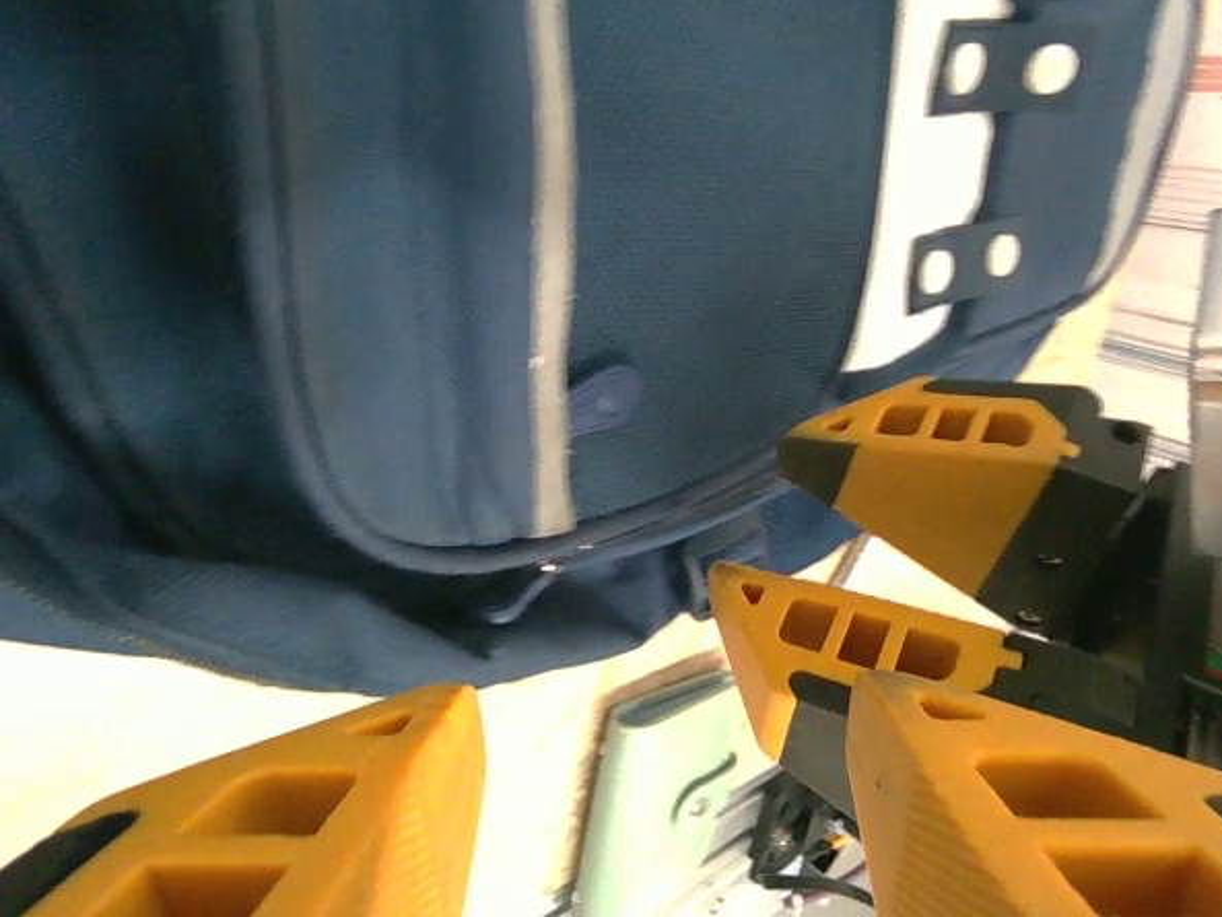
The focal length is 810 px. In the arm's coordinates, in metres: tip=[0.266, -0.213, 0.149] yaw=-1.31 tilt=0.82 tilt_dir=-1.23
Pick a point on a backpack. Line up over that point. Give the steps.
Backpack: pixel (442, 258)
Where the gripper would land: (335, 489)
Error right in the image ≈ 0.025 m
Error up in the image ≈ 0.039 m
Image right, in the arm's axes = (cos(yaw), sin(yaw)) = (cos(-1.31), sin(-1.31)) = (0.258, -0.966)
Image up, in the arm's axes = (-sin(yaw), cos(yaw)) = (0.966, 0.258)
Move = error right * image right + error up * image up = 0.025 * (0.258, -0.966) + 0.039 * (0.966, 0.258) = (0.044, -0.014) m
Target = tip + move = (0.266, -0.213) + (0.044, -0.014) = (0.310, -0.227) m
Distance to move = sqrt(0.044^2 + (-0.014)^2) = 0.046 m
Lined up to begin with (within 0.02 m)? 0.046 >= 0.02, so no
